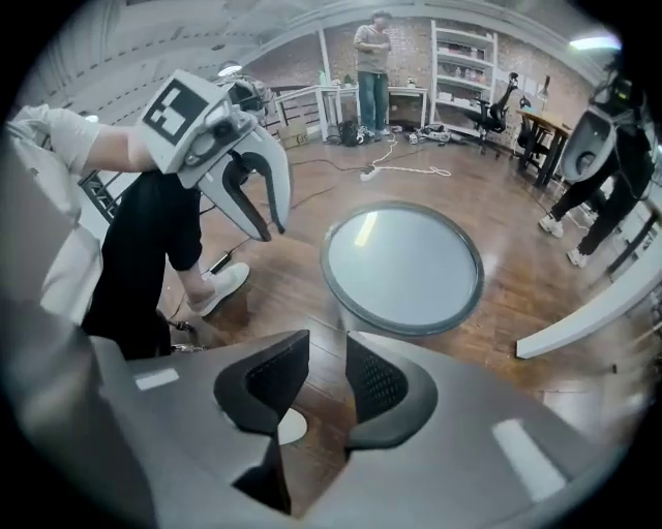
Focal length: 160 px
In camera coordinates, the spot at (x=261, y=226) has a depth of 160 mm.
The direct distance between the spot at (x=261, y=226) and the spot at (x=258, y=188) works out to 1100 mm.
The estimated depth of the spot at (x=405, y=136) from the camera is 1499 mm.
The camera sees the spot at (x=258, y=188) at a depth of 1032 mm.
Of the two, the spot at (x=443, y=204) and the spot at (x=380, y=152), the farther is the spot at (x=380, y=152).
